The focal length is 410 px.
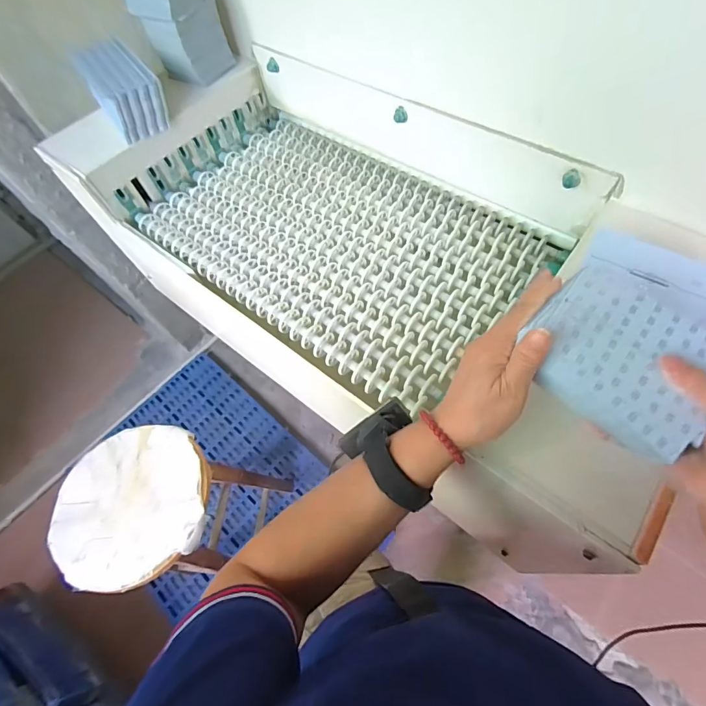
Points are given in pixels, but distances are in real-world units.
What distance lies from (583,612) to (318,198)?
1.323m

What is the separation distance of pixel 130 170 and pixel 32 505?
134.9 centimetres

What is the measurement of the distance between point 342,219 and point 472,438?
0.513m

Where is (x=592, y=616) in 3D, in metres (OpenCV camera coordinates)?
(0.676, 0.738, 1.148)

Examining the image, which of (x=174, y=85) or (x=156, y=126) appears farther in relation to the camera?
(x=174, y=85)

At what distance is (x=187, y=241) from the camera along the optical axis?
0.723 m

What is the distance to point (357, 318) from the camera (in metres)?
0.609

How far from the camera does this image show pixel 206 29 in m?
0.708

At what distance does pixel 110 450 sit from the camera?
84.7 centimetres

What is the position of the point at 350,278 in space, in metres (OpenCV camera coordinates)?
(-0.003, -0.121, 0.647)

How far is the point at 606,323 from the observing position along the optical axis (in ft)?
0.989

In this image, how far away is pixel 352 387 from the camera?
1.903 ft

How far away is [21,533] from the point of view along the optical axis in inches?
56.93

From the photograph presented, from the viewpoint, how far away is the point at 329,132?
826 mm

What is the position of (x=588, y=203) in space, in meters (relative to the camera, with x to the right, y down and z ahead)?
(0.338, -0.214, 0.553)

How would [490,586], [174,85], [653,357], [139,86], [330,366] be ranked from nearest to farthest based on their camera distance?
[653,357] < [330,366] < [139,86] < [174,85] < [490,586]

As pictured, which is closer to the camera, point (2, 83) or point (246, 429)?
point (2, 83)

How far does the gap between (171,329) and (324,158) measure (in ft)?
3.390

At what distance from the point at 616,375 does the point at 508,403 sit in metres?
0.080

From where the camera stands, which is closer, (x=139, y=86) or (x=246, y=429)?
(x=139, y=86)

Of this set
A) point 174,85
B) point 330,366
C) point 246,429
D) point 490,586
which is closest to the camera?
point 330,366

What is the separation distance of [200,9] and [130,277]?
82.3cm

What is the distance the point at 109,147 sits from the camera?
0.738 m
